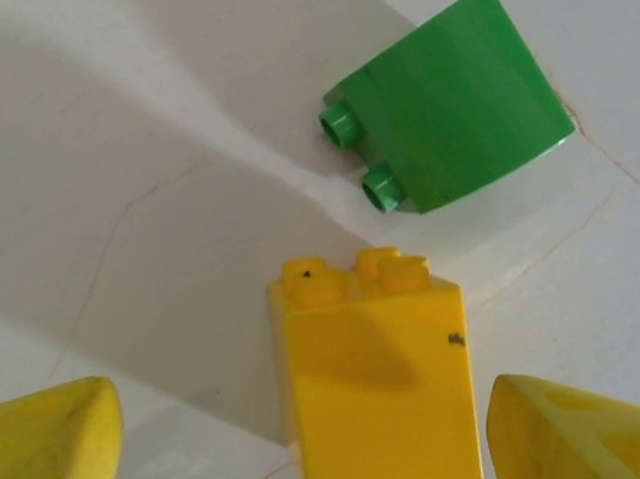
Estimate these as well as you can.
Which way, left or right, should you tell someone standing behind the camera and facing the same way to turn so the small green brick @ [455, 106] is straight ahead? right
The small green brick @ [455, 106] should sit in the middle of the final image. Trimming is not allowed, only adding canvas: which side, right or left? right
